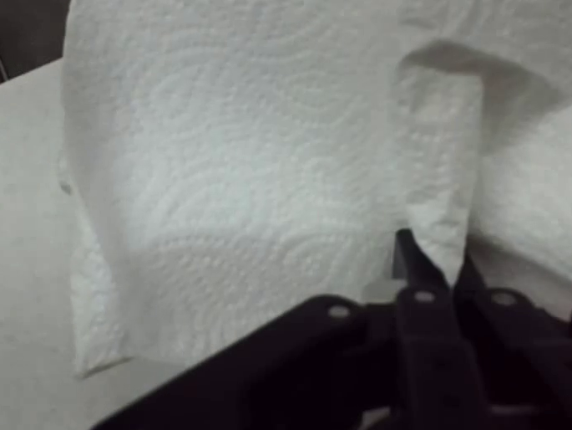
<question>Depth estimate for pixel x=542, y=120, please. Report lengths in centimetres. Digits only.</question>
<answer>14.1</answer>
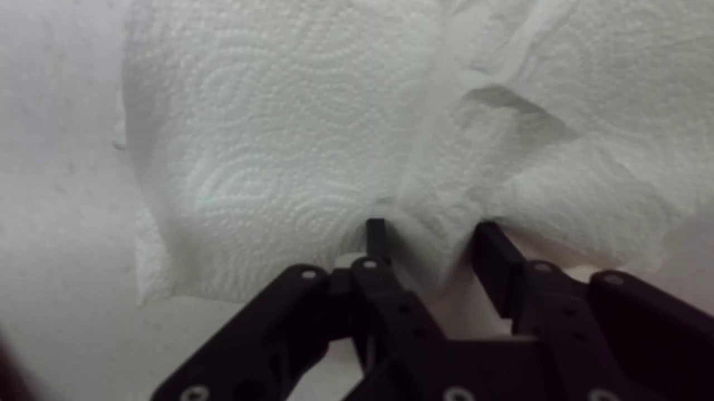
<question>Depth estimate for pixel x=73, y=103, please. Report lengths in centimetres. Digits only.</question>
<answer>16.0</answer>
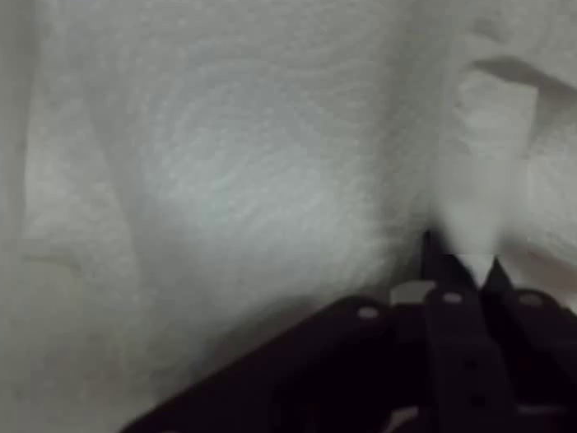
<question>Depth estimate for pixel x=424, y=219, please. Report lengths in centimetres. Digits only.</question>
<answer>15.0</answer>
